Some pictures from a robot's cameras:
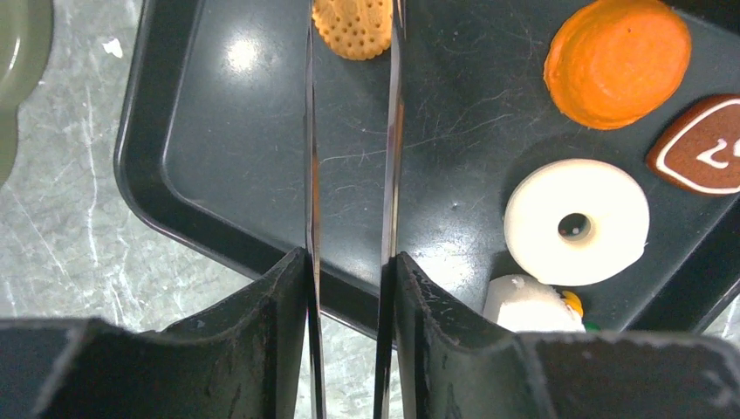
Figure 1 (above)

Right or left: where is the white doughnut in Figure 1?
right
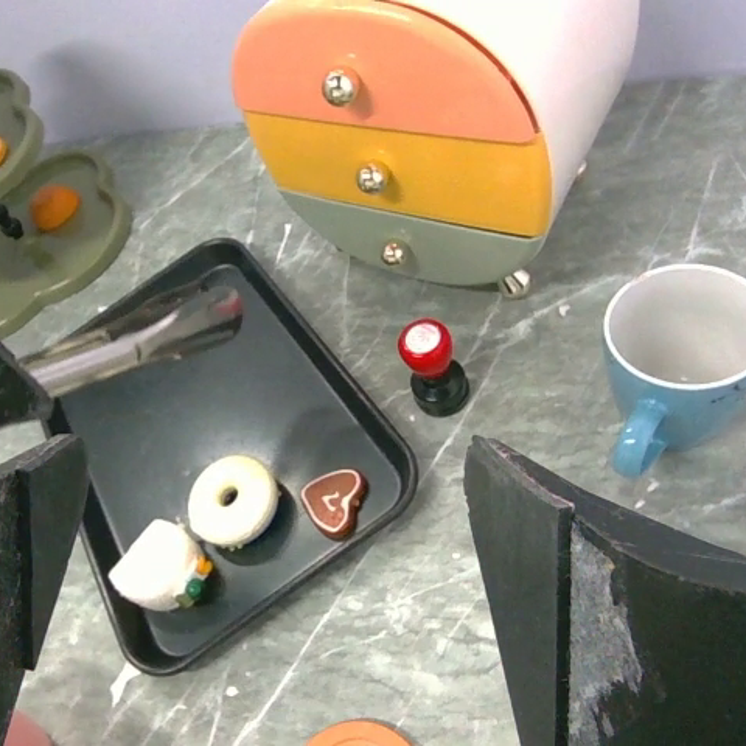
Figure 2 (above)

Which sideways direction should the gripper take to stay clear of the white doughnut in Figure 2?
right
